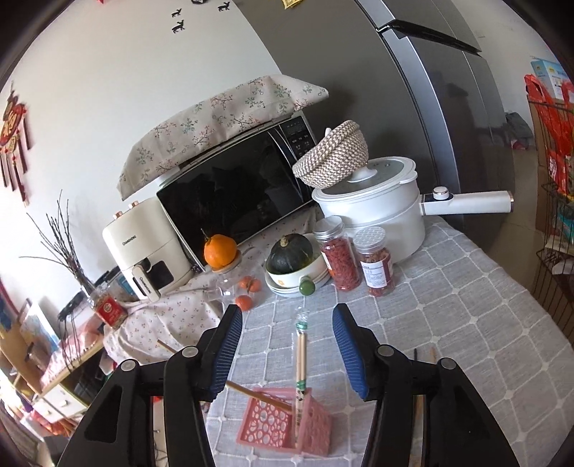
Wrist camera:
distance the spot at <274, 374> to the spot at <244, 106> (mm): 596
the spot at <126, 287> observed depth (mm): 611
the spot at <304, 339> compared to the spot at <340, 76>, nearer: spot at <304, 339>
